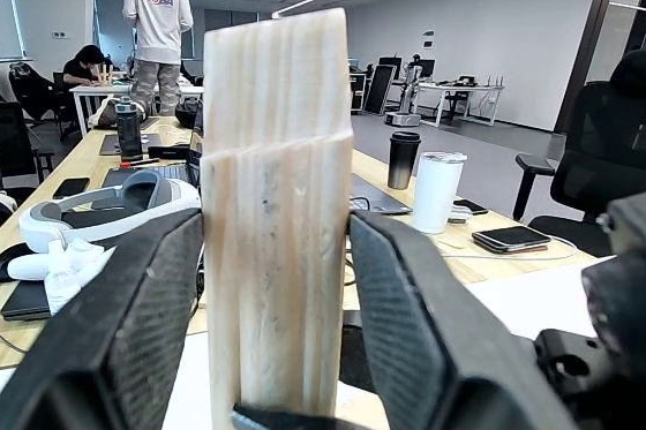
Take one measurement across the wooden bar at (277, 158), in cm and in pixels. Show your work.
Real span ~ 11.0 cm
Endpoints: (277, 21), (277, 407)
Apparent span = 407 - 21 = 386 px
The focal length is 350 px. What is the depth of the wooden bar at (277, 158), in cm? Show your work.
Distance = focal length * real span / apparent span = 350 * 11.0 / 386 = 10.0 cm
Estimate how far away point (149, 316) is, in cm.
6.5
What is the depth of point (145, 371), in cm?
6.4
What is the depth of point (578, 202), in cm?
145.3
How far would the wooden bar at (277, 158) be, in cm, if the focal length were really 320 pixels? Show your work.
Distance = focal length * real span / apparent span = 320 * 11.0 / 386 = 9.1 cm
